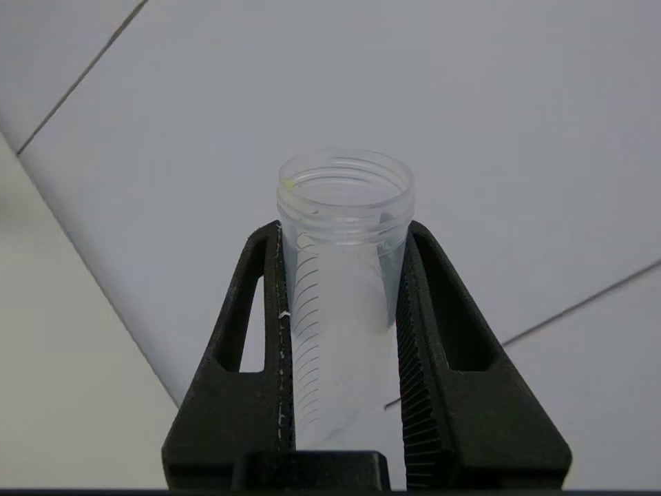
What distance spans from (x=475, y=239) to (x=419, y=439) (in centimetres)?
23.4

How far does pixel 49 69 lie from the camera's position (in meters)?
0.407

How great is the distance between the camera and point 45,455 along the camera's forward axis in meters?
0.290

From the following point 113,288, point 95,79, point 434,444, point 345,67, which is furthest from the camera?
point 113,288

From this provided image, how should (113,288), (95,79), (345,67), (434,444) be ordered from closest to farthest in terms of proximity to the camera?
(434,444)
(345,67)
(95,79)
(113,288)

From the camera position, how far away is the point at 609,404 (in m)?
0.321

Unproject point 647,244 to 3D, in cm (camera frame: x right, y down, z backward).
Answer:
(20.2, -0.2, -29.9)

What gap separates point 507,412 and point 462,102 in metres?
0.258

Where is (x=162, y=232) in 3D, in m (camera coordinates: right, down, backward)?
(-0.154, -0.014, -0.401)

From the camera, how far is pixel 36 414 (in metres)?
0.301

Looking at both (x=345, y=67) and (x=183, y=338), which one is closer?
(x=345, y=67)

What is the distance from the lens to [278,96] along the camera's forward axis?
35.1cm

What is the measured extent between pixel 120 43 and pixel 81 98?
0.216 ft

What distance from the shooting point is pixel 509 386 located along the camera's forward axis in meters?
0.111

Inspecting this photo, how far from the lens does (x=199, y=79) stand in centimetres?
36.8

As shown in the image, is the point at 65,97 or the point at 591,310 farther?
the point at 65,97

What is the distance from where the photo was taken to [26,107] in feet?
1.381

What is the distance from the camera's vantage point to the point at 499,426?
100 mm

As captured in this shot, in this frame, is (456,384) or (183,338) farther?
(183,338)

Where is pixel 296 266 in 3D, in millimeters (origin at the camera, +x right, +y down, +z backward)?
(-12, 6, -159)

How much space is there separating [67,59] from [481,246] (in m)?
0.398

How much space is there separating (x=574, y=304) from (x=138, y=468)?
34.6 centimetres

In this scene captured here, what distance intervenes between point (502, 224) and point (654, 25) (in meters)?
0.143
